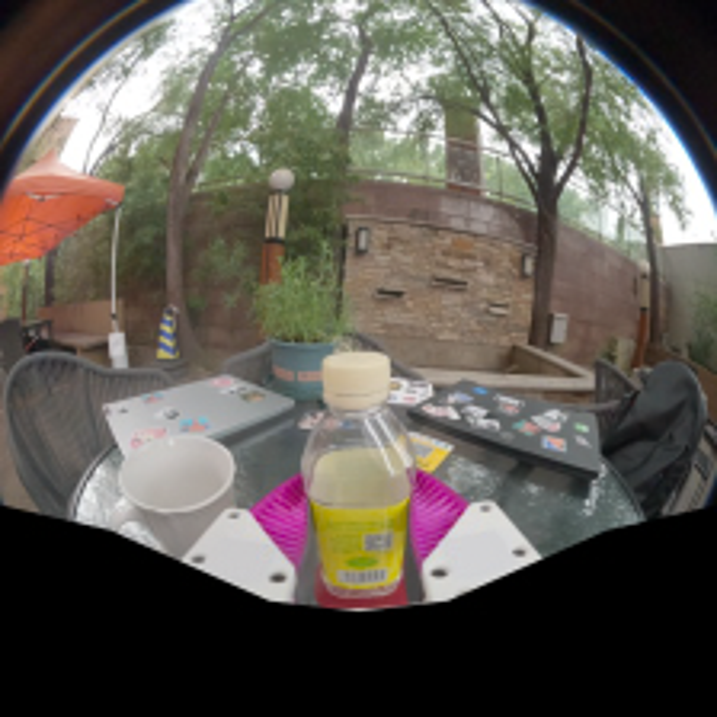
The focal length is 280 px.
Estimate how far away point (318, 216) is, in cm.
242.0
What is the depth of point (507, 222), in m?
3.068
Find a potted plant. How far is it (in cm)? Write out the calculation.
Position in the image: (302, 318)
Opposite edges: (287, 259), (321, 393)
Span in the image = √((321 - 287)² + (393 - 259)²) = 138 px
Real span ≈ 27.5 cm
Depth = focal length · real span / span in the image = 280 · 27.5 / 138 = 55.8 cm
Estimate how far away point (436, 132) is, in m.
2.722
